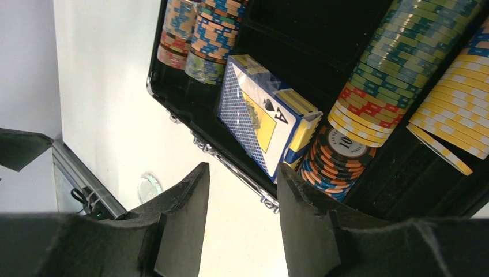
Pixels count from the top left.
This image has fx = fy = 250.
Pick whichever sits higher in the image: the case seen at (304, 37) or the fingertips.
The case seen at (304, 37).
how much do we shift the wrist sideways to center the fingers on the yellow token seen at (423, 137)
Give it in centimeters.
9.8 cm right.
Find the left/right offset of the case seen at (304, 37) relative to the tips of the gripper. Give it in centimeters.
4.8 cm right.
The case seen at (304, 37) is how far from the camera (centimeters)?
19.5 cm.
